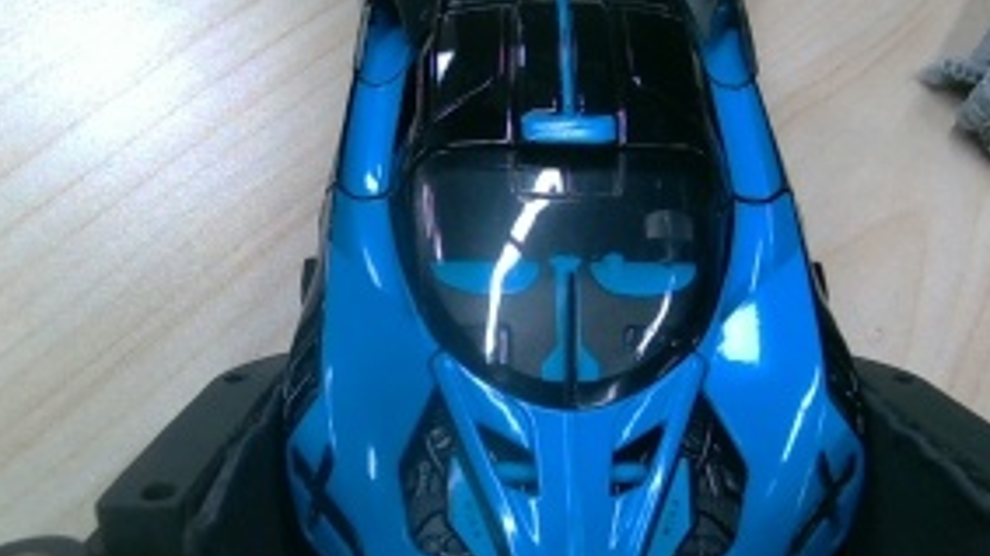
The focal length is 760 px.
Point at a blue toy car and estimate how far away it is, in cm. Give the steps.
Pixel: (575, 400)
Edges: (299, 332), (834, 332)
Apparent size = 834 - 299 = 535 px
Physical size: about 5.8 cm
Distance from the camera = focal length * physical size / apparent size = 760 * 5.8 / 535 = 8.2 cm
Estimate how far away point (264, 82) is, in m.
0.15
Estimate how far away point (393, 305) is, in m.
0.08
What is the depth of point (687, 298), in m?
0.08
